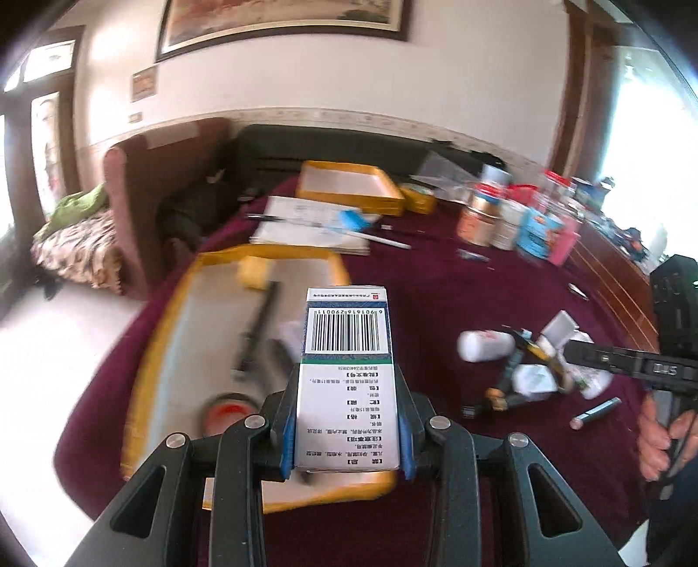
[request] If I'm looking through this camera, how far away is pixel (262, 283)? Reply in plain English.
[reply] Roughly 29.7 cm from the viewpoint.
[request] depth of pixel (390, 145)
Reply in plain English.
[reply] 138.8 cm.
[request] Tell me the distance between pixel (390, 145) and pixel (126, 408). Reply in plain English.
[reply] Best guess: 165.6 cm.
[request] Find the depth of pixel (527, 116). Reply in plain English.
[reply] Estimated at 120.7 cm.
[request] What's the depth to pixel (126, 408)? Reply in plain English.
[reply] Maybe 17.1 cm.
